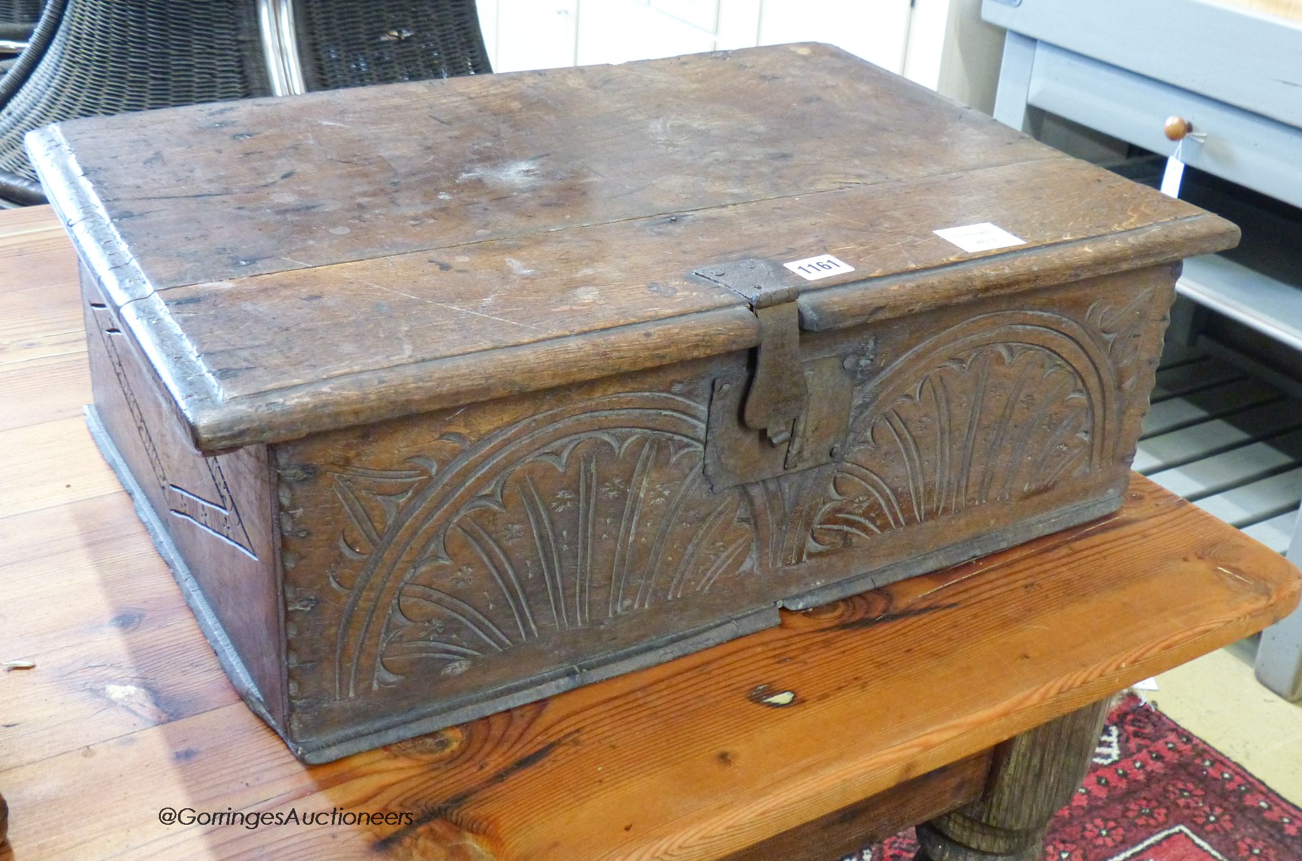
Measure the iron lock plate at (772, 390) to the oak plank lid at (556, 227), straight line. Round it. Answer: 16 cm
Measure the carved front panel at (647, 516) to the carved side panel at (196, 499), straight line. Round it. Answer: 25 cm
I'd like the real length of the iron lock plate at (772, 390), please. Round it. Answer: 12 cm
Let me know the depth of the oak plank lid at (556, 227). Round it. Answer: 113 cm
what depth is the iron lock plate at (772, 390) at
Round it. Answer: 107 cm
